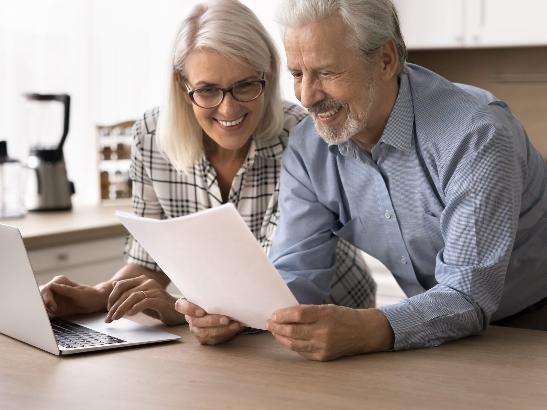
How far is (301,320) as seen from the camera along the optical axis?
3.68 ft

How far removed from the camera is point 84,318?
4.73 feet

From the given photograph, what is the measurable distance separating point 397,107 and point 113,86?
2.30 m

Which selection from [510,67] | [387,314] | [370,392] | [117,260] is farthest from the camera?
[510,67]

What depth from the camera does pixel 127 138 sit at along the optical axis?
3262mm

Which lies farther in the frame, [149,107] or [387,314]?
[149,107]

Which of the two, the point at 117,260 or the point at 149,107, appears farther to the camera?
the point at 149,107

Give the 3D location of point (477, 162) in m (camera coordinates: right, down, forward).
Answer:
(0.33, -0.07, 1.21)

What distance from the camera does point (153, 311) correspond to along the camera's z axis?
144cm

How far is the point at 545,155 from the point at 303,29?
254cm

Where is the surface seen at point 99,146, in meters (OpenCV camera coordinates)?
(-0.73, -0.25, 3.15)

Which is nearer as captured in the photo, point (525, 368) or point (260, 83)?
point (525, 368)

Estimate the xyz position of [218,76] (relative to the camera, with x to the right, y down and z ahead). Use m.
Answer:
(-0.11, -0.27, 1.54)

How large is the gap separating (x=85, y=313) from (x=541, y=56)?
2.71m

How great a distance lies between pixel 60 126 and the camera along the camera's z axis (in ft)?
10.3

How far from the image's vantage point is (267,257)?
1.03 meters

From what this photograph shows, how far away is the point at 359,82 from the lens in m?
1.34

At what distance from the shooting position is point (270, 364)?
3.67 feet

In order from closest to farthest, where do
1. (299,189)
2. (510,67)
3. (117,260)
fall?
(299,189)
(117,260)
(510,67)

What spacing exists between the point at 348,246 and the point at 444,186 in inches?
22.3

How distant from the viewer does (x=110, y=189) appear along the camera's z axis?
320 centimetres

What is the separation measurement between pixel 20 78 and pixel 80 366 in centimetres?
216

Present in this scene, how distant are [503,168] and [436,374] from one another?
36 cm
